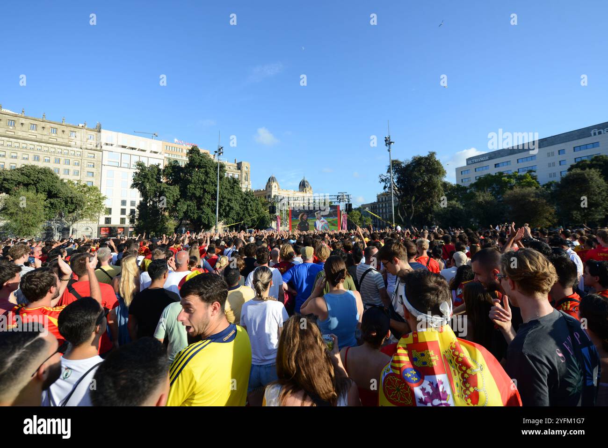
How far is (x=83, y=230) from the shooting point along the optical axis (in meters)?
59.8

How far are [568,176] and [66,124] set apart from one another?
93780 millimetres

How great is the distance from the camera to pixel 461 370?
159 centimetres

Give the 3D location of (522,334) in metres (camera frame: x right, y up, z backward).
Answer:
(1.38, -0.70, -1.88)

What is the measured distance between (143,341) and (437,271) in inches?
205

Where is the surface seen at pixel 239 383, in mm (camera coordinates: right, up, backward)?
(-465, -1141, -2133)

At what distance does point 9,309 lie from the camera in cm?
338

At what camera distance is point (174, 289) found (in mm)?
4539

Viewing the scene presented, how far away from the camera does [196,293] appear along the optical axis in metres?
2.30

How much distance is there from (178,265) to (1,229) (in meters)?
59.2

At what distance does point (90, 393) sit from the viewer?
4.42 feet

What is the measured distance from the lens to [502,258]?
7.90 ft

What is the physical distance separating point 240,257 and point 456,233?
1100 cm

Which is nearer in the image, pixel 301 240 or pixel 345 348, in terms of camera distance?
pixel 345 348

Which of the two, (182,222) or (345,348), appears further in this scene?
(182,222)

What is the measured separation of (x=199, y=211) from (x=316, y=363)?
33910mm

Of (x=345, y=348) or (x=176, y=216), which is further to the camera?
(x=176, y=216)

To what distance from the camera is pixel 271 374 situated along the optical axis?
317 centimetres

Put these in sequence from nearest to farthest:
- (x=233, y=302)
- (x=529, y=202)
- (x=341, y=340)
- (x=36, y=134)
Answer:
(x=341, y=340) → (x=233, y=302) → (x=529, y=202) → (x=36, y=134)

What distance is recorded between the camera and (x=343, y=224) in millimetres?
44969

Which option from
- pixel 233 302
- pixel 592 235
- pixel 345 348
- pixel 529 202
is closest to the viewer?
pixel 345 348

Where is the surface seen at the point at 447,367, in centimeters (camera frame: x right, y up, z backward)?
(77, -77, -160)

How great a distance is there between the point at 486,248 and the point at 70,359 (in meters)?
3.81
